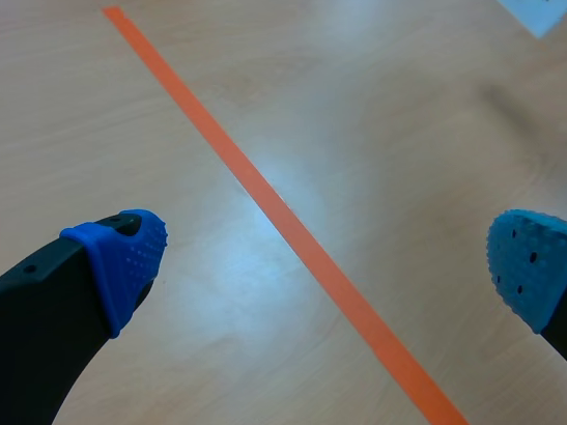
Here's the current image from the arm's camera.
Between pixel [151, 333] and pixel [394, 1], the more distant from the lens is pixel [394, 1].
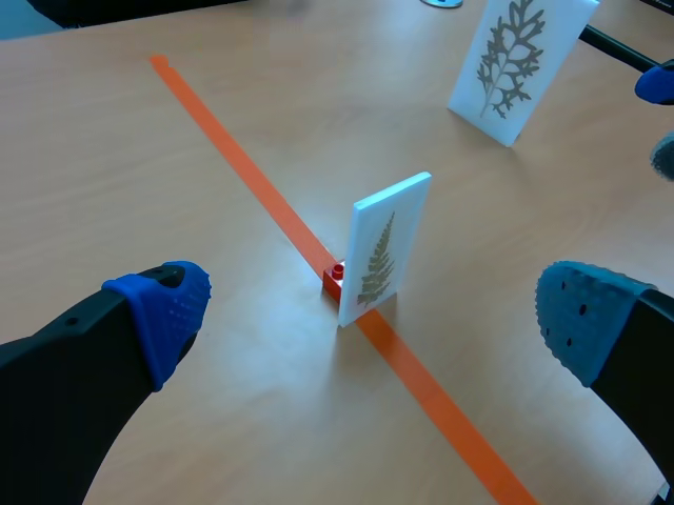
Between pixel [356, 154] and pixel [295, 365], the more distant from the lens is pixel [356, 154].
